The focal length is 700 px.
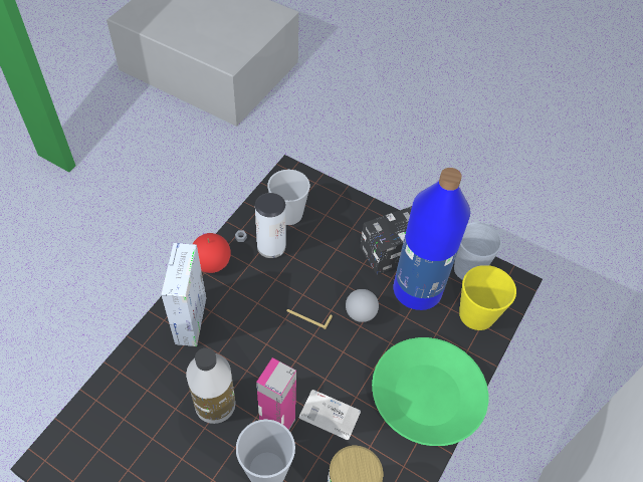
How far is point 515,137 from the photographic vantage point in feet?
8.27

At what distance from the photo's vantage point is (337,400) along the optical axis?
1.14 meters

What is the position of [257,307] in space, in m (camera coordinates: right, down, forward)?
(-0.113, 0.118, 1.231)

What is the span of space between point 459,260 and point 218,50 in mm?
1448

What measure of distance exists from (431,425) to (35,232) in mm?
1563

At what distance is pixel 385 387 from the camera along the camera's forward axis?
114.2cm

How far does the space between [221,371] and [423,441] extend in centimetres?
33.1

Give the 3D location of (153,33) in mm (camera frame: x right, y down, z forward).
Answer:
(-586, -723, 2416)

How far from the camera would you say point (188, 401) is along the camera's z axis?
1125mm

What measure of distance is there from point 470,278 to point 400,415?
0.26m

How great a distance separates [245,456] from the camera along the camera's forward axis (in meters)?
1.03

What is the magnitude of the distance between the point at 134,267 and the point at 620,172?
5.426ft

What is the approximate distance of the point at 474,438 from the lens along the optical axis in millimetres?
1874

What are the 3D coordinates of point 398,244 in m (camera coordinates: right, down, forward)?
(0.133, 0.006, 1.229)

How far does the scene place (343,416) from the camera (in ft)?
3.68

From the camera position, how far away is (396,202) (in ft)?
7.63

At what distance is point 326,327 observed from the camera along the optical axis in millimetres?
1211

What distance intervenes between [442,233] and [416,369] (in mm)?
253
